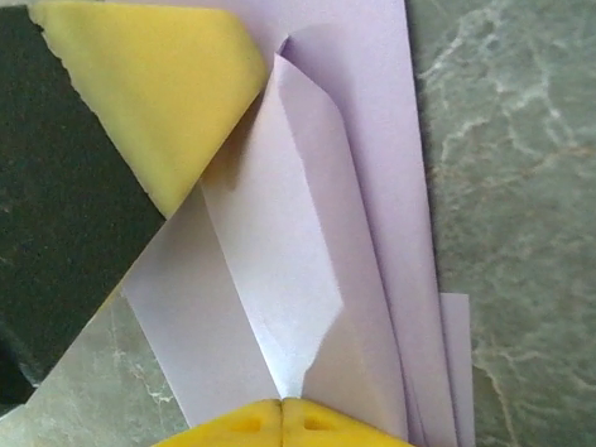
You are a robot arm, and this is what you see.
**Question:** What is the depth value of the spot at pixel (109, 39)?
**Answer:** I'd estimate 7.3 cm.

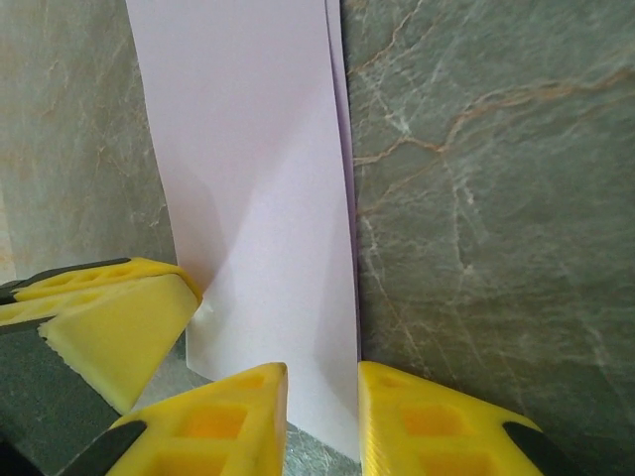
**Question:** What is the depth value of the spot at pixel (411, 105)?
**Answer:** I'd estimate 7.7 cm.

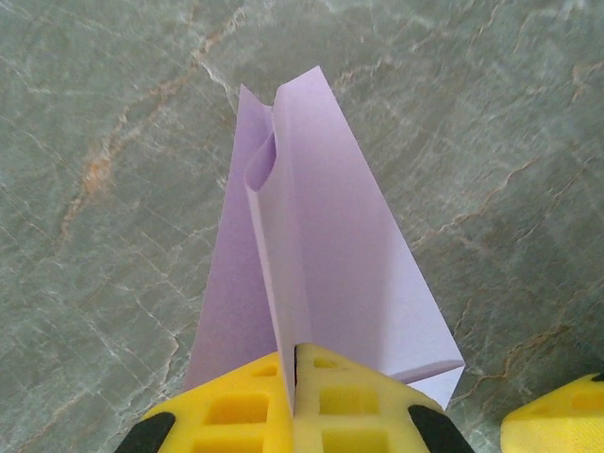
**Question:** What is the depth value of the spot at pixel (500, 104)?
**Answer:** I'd estimate 14.4 cm.

